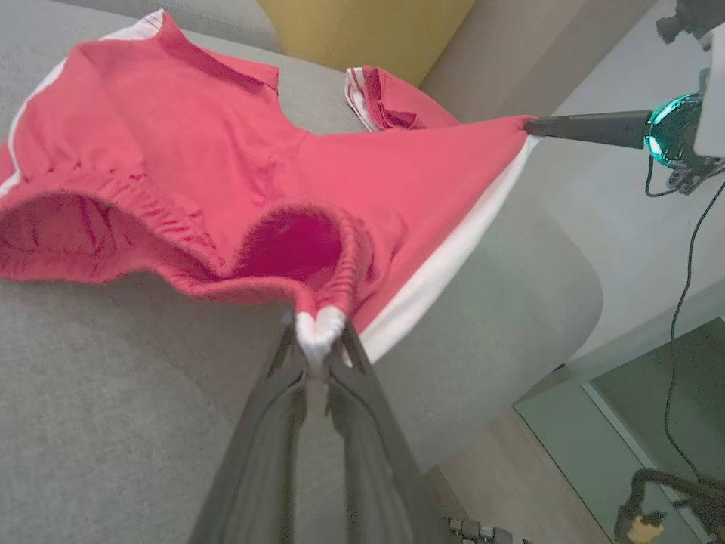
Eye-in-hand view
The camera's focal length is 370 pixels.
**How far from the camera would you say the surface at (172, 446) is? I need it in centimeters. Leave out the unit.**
15.5

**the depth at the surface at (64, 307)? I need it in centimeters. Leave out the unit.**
15.5

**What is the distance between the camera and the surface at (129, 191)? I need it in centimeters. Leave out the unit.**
14.6

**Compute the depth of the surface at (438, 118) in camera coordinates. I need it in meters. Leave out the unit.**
0.457

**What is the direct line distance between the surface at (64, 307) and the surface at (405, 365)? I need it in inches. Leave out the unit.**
8.2

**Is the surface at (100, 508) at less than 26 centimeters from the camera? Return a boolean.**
true

